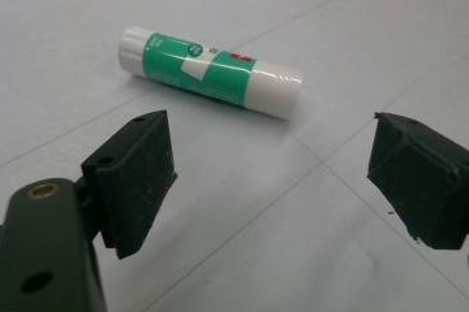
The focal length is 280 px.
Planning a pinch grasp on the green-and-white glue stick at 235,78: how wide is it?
0.9in.
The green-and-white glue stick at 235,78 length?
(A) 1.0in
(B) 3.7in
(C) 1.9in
(B)
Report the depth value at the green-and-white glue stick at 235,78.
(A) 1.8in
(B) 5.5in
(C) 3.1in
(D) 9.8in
(B)
